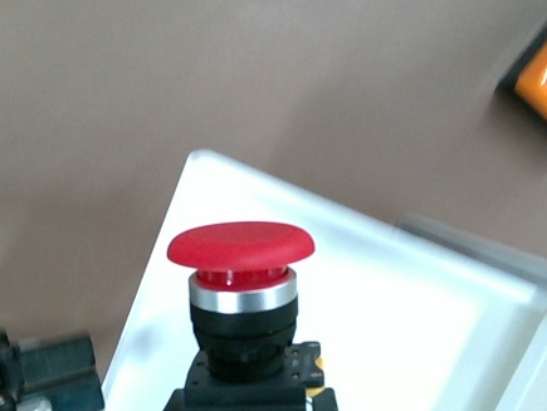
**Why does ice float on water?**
Ice floats because it is less dense than liquid water.

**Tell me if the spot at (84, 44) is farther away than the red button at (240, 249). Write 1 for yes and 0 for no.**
1

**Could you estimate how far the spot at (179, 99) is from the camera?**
411 mm

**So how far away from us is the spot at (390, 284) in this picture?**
301 mm

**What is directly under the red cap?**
A silver metallic ring is directly under the red cap.

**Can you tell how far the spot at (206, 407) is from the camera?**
128 mm

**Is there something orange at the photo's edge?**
Yes, at the upper right.

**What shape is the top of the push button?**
It is round and slightly domed, like a mushroom cap.

